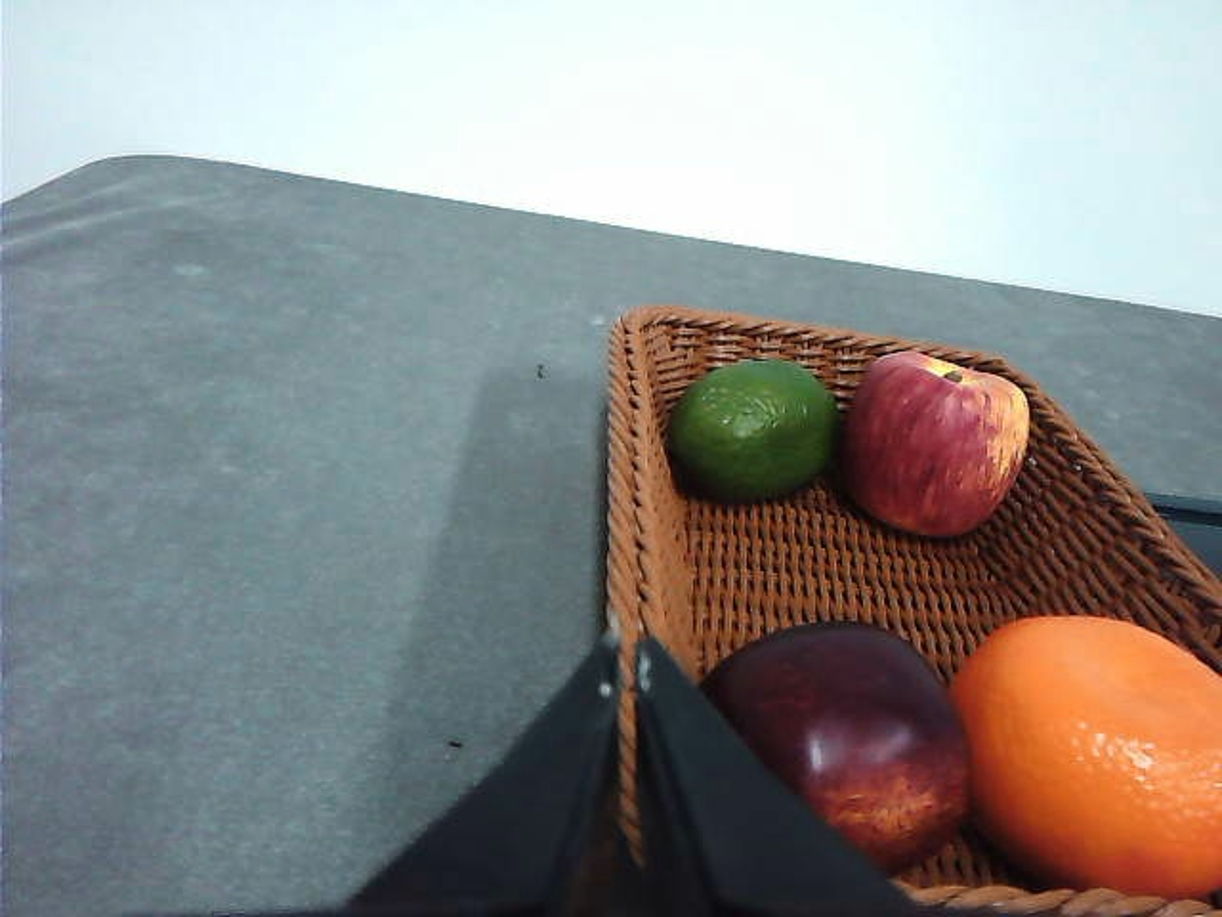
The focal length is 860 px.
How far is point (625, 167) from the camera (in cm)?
69.4
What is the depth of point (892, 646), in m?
0.218
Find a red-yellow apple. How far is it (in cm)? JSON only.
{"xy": [934, 440], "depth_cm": 33.2}
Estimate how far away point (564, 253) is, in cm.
64.7
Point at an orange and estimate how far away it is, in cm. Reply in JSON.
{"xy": [1098, 753], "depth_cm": 20.4}
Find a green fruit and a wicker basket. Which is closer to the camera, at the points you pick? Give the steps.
Green fruit: pixel (753, 432), depth ≈ 33.6 cm
Wicker basket: pixel (650, 516), depth ≈ 25.6 cm
Comparison: 25.6 < 33.6
Closer: wicker basket
